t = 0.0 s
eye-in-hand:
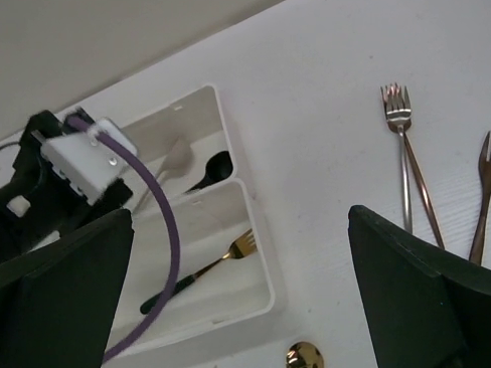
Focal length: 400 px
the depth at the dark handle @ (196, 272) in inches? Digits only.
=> 19.8
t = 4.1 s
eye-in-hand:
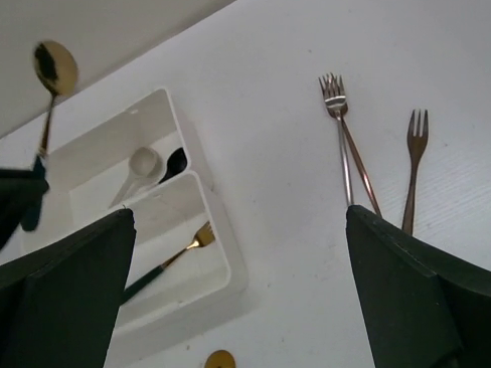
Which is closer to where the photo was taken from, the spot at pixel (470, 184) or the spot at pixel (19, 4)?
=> spot at pixel (470, 184)
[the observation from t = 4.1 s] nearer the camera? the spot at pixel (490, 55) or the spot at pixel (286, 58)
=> spot at pixel (490, 55)
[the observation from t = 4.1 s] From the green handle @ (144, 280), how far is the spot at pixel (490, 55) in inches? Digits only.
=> 20.8
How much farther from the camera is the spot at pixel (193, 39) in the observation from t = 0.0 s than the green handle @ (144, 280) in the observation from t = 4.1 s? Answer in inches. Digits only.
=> 4.7
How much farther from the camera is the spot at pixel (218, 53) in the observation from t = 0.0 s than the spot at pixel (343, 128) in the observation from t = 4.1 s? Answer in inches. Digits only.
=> 4.8
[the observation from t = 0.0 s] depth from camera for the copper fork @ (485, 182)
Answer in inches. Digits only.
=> 16.3
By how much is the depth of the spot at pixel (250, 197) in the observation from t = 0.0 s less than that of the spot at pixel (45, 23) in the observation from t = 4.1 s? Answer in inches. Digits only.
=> 5.9
